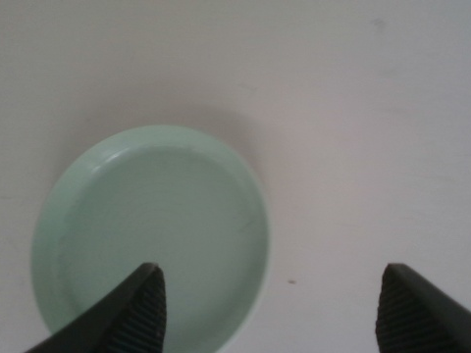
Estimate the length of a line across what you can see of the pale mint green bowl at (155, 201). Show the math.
True size: about 17.3 cm
Edge pixels: (40, 215), (268, 257)
Size in pixels = sqrt((268 - 40)^2 + (257 - 215)^2) = 232 px
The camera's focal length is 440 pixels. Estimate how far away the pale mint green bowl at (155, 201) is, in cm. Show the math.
Depth = focal length * true size / size in pixels = 440 * 17.3 / 232 = 32.8 cm
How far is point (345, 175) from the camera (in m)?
0.33
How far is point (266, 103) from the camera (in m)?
0.35
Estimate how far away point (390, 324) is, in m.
0.11
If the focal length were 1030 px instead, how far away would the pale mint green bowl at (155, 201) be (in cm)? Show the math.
Depth = focal length * true size / size in pixels = 1030 * 17.3 / 232 = 76.8 cm
